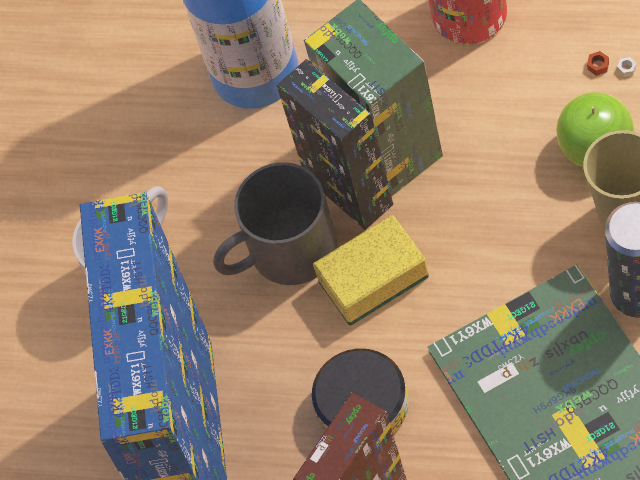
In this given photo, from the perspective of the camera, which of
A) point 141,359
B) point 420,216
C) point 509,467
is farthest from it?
point 420,216

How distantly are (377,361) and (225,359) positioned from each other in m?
0.152

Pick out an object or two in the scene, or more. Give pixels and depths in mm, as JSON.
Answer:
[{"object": "nut", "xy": [598, 57], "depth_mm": 2315}, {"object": "mug", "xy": [280, 225], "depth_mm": 2283}]

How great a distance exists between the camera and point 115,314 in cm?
193.1

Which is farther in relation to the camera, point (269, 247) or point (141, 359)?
point (269, 247)

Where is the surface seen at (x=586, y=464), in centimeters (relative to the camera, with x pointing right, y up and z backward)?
(23.5, -19.8, -212.4)

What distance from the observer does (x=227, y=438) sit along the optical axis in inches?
86.42

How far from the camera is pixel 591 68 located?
7.571 feet

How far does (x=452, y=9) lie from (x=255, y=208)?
268 mm

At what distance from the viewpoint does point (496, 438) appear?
2147 millimetres

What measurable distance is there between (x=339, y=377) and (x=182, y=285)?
173 mm

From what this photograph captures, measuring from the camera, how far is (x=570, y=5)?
2.353 meters

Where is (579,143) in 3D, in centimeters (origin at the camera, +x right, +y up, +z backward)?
(23.9, 8.9, -222.0)

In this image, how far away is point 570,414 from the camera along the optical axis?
214.7 cm

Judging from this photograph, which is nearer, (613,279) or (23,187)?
(613,279)

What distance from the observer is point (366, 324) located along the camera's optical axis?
7.308 feet

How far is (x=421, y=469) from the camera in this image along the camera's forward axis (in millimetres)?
2155

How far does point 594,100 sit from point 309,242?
29.6 cm
